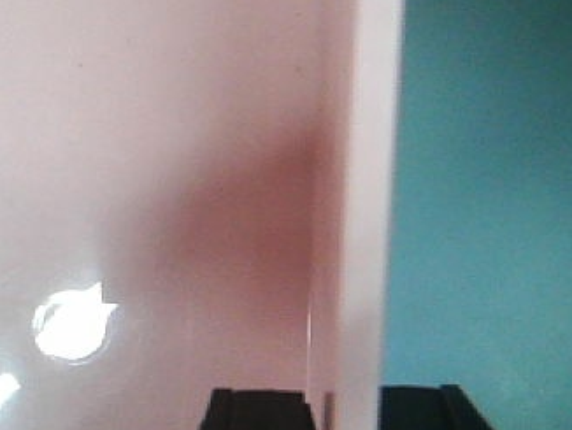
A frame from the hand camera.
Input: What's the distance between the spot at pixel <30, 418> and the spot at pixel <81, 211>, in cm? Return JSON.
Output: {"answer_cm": 4}
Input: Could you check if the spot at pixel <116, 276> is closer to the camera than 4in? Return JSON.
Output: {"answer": false}
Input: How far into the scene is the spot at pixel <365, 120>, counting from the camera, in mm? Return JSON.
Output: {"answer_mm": 114}
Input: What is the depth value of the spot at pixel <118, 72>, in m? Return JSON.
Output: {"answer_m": 0.19}
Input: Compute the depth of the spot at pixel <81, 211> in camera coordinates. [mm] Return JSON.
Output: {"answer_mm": 186}
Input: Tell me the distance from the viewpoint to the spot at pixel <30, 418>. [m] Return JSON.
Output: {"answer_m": 0.18}
